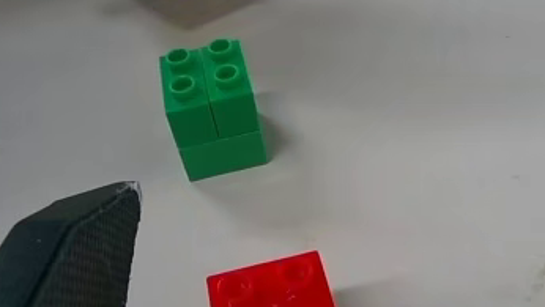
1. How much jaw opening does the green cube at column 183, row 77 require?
1.4 cm, roughly.
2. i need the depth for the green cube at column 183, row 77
Close to 21.0 cm.
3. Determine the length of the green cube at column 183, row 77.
I make the green cube at column 183, row 77 about 3.5 cm.
